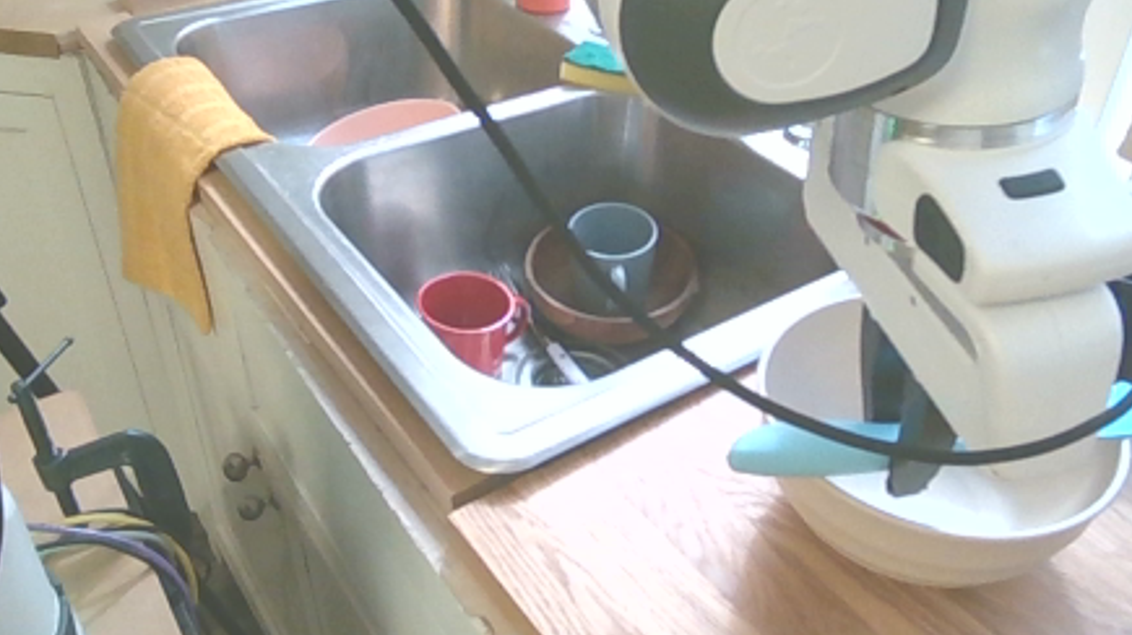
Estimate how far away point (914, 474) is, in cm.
48.2
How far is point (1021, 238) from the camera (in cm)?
33.8
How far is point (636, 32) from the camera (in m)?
0.319
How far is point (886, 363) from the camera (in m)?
0.493
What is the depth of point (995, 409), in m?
0.360
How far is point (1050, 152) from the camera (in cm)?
35.9
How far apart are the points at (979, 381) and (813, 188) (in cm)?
16.4
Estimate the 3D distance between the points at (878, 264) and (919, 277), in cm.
3.4
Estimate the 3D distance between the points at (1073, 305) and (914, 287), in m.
0.074
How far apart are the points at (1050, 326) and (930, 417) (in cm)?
11.1
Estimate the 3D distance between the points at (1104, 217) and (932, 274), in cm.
5.9
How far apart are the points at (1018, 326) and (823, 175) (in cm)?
16.6
